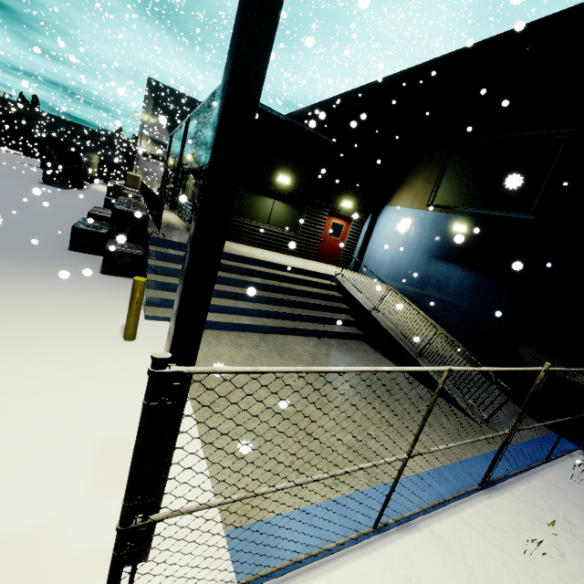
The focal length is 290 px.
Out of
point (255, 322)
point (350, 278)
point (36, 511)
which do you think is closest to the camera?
point (36, 511)

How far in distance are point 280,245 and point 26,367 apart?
996 cm

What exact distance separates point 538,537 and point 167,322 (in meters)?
7.04

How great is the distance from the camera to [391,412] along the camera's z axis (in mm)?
5805

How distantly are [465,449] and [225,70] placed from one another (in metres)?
6.59

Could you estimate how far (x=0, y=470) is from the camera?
262 centimetres

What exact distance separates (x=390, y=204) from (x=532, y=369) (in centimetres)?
1160

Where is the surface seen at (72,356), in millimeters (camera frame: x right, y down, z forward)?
(-3300, 967, 4391)

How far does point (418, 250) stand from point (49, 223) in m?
15.1

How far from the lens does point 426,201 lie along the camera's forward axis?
12.3 meters

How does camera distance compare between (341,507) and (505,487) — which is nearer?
(341,507)

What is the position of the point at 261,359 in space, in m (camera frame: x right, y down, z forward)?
(-0.66, 1.46, 6.34)

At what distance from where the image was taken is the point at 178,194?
1669 cm

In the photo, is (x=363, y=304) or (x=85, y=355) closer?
(x=85, y=355)

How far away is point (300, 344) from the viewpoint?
7.75m

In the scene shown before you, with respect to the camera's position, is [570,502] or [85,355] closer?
[85,355]

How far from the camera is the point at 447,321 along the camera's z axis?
1086 cm

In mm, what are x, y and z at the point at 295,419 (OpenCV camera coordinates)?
(52, 2064, 4734)

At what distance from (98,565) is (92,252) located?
9.43m

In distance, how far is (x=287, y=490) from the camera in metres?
3.45

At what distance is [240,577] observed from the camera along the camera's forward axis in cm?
251

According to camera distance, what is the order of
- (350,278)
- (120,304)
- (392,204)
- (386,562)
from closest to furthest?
(386,562), (120,304), (350,278), (392,204)

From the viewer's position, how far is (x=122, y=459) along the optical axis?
121 inches
